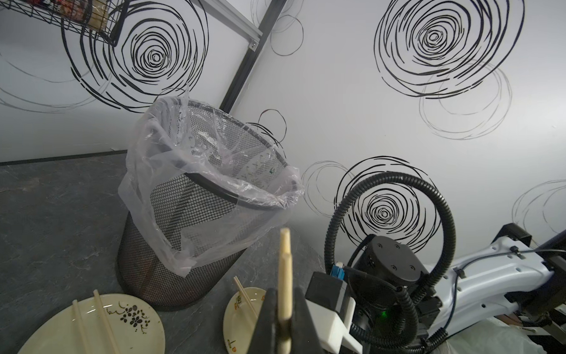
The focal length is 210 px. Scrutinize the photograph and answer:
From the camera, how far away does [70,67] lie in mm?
396

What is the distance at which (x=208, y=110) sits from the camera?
0.385m

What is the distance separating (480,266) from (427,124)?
0.418 m

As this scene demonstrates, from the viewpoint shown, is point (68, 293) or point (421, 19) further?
point (421, 19)

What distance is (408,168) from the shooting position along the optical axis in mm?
652

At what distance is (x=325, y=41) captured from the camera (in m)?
0.668

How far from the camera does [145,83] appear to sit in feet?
1.739

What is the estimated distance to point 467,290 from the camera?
11.80 inches

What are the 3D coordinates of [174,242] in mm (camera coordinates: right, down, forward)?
(-132, 74, 258)

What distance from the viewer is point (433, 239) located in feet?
2.176

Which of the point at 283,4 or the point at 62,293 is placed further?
the point at 283,4

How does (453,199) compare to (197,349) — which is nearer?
(197,349)

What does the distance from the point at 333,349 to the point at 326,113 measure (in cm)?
64.6

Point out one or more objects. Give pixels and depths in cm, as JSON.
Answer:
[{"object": "lined bin", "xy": [191, 245], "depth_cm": 25.7}]

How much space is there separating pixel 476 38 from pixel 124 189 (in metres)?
0.822

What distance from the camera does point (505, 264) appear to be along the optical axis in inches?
12.29

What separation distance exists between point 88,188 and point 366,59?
770 mm

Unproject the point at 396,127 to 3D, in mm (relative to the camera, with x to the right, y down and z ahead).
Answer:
(346, -142, 641)
